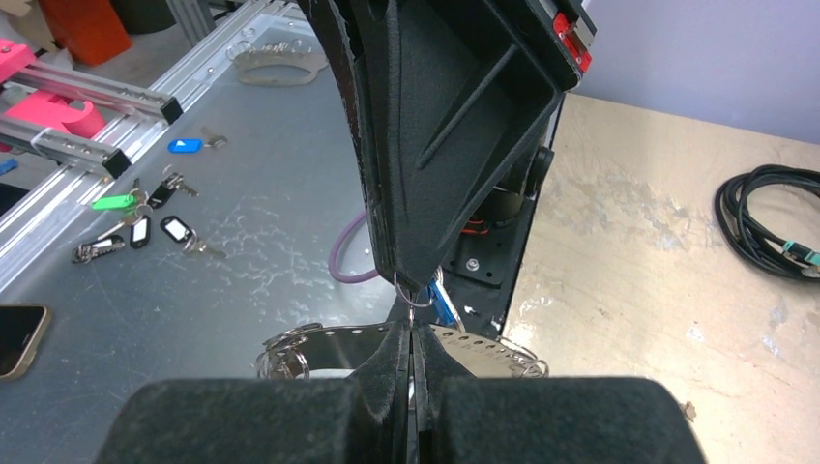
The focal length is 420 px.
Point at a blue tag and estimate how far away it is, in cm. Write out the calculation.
Position in the image: (183, 145)
Edge pixels: (168, 146), (201, 146)
Size in the image = 201 - 168 = 33 px
Actual size ≈ 4.6 cm
Depth = focal length · actual size / size in the image = 420 · 4.6 / 33 = 58.5 cm
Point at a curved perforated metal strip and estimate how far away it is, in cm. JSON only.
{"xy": [314, 347], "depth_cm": 15.1}
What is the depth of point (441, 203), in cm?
13.2
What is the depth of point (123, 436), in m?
0.031
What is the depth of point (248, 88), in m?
0.634
